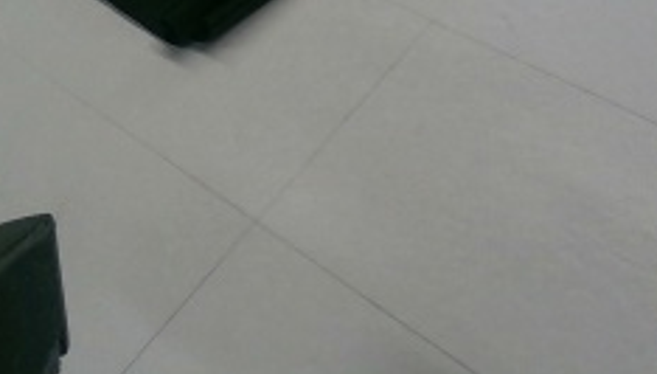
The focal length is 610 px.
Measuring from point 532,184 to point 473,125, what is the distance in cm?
2.5

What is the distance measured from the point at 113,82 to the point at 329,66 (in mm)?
73

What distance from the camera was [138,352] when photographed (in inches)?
6.17

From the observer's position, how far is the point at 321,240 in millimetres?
170

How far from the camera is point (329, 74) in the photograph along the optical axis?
199 millimetres

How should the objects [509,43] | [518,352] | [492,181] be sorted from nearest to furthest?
1. [518,352]
2. [492,181]
3. [509,43]

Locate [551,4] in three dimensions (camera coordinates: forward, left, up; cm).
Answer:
(20.7, -7.4, 6.1)

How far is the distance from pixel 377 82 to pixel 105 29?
10.1 centimetres

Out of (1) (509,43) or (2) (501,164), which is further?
(1) (509,43)

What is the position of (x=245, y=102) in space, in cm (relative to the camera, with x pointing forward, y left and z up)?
(19.5, 2.7, 2.7)

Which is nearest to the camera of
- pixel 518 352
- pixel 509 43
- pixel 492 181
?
pixel 518 352

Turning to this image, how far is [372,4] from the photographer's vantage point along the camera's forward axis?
21.3cm

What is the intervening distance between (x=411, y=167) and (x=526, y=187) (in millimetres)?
33

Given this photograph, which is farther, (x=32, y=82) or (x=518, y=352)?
(x=32, y=82)

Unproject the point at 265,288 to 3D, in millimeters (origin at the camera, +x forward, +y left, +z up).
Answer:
(164, 17, -27)

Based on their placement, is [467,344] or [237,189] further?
[237,189]

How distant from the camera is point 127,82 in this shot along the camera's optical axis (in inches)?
8.01

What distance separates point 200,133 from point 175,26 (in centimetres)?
3.7

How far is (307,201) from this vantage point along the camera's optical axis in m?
0.176

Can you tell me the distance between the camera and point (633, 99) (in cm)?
18.6

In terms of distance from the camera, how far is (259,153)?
0.186 metres

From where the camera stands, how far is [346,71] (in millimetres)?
199

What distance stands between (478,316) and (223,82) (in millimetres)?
108
